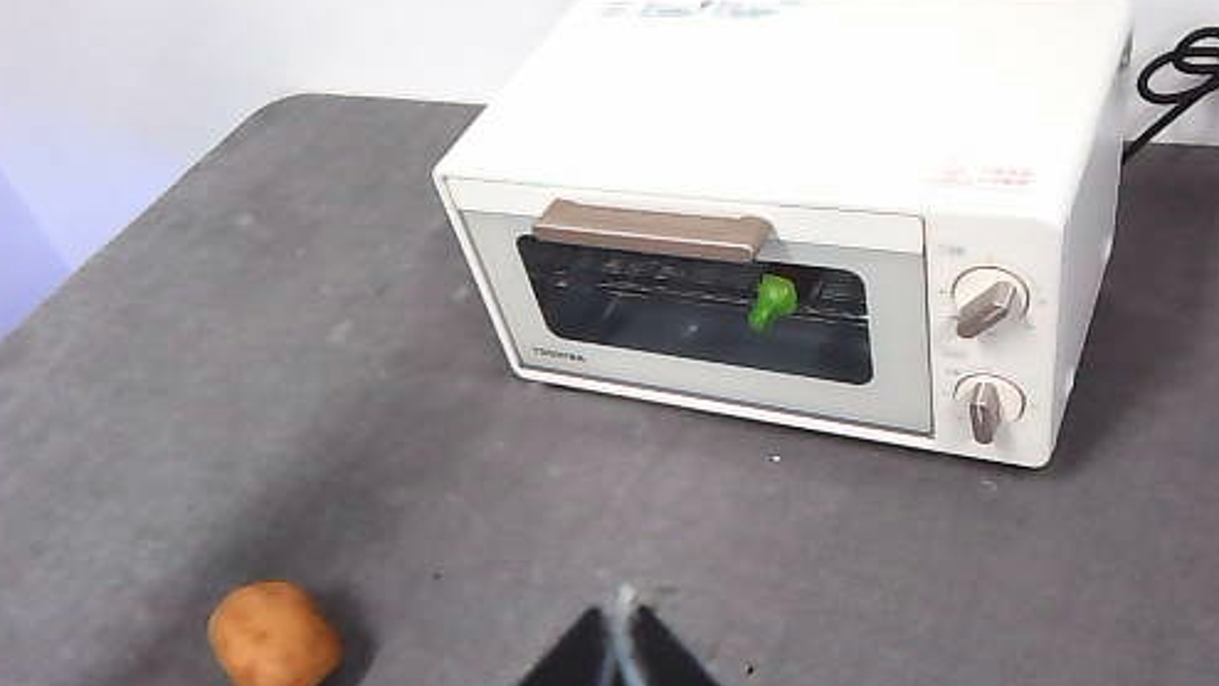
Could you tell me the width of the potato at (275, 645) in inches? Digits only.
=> 3.0
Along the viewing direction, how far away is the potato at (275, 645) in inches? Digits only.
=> 24.9
